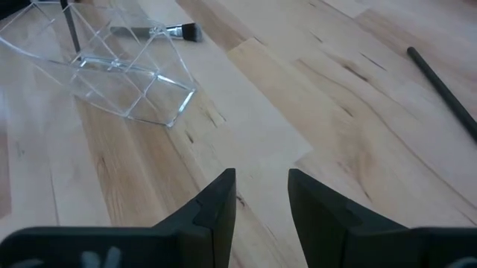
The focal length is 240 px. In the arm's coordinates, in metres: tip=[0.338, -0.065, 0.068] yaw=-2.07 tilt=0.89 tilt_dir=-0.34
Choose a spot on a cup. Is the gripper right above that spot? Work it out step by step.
Cup: pixel (111, 71)
Where the gripper would land: (275, 212)
Offset right in the image ≈ -0.186 m
Offset up in the image ≈ 0.174 m
Image right, in the arm's axes = (cos(yaw), sin(yaw)) = (cos(-2.07), sin(-2.07)) = (-0.479, -0.878)
Image up, in the arm's axes = (-sin(yaw), cos(yaw)) = (0.878, -0.479)
Move = offset right × image right + offset up × image up = -0.186 × (-0.479, -0.878) + 0.174 × (0.878, -0.479) = (0.242, 0.080) m
Target = tip + move = (0.338, -0.065) + (0.242, 0.080) = (0.580, 0.015) m
Length of the move = √(0.242² + 0.080²) = 0.255 m
Lined up (within 0.02 m)? 0.255 ≥ 0.02, so no
